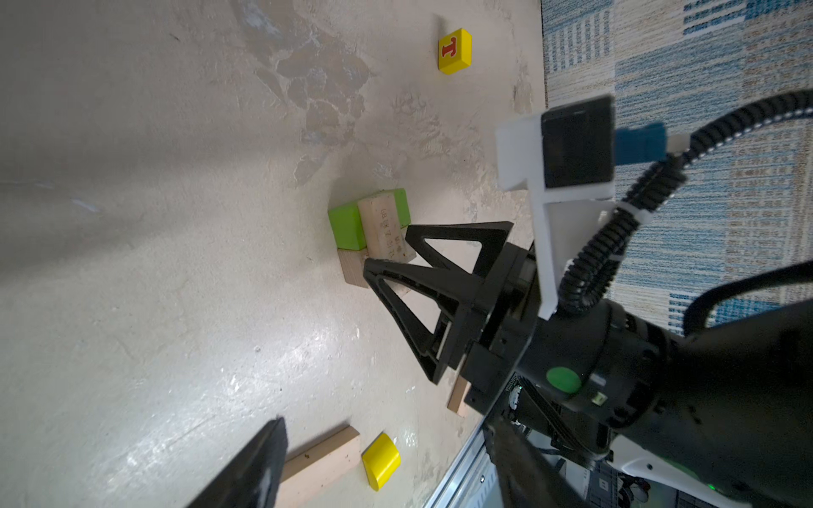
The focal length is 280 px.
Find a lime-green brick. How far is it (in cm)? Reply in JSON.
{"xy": [345, 219], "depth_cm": 21.0}
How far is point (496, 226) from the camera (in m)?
0.201
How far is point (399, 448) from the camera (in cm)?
29.7
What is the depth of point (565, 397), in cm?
14.7
